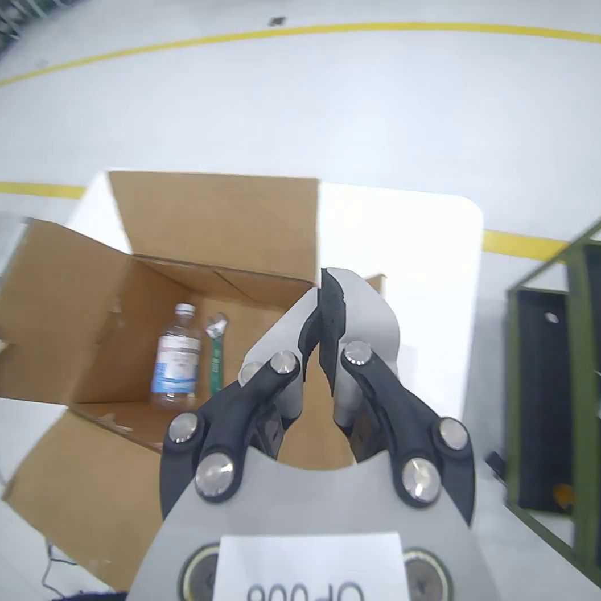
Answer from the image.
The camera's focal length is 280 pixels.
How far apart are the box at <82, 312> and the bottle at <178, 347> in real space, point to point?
approx 14.3 cm
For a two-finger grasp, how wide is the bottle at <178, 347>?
Best guess: 6.5 cm.
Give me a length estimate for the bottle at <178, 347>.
Maybe 17.7 cm.
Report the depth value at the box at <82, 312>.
Somewhere near 36.7 cm.
